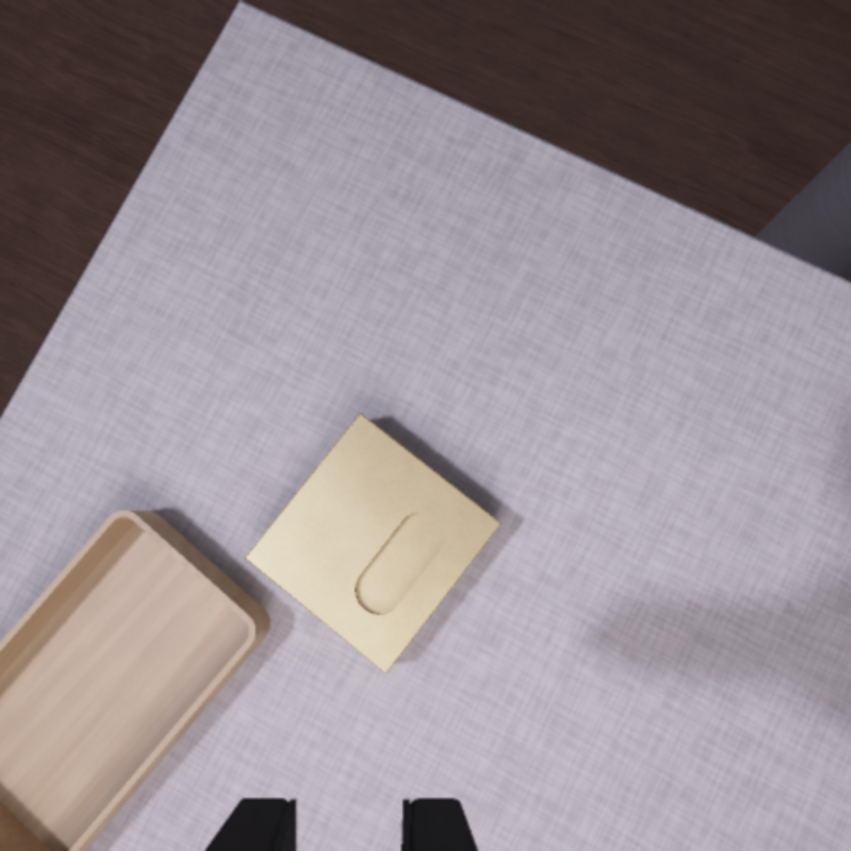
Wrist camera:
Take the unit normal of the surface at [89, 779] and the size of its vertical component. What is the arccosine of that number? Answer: ~0°
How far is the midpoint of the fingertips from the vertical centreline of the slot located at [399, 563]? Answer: ~3 centimeters
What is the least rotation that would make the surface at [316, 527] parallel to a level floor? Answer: ~0°
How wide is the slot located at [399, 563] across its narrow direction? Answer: ~2 centimeters
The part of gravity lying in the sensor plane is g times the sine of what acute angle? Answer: ~8°
